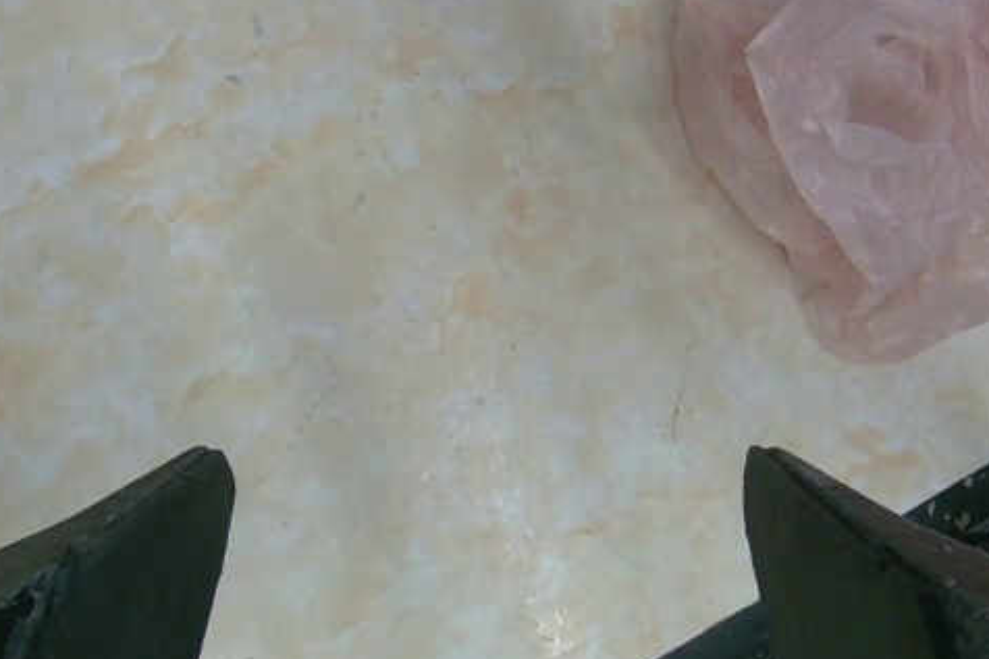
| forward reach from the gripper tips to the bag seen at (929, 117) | 24.8cm. |
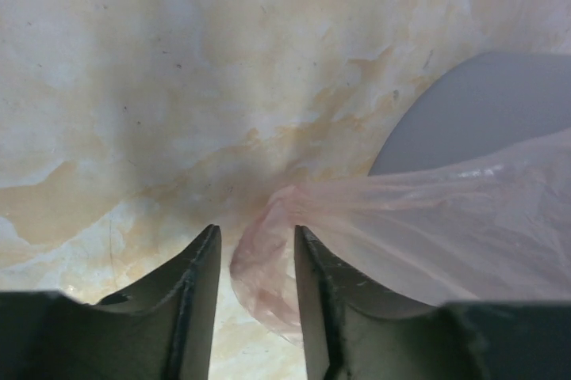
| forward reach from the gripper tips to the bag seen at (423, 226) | 0.8cm. |
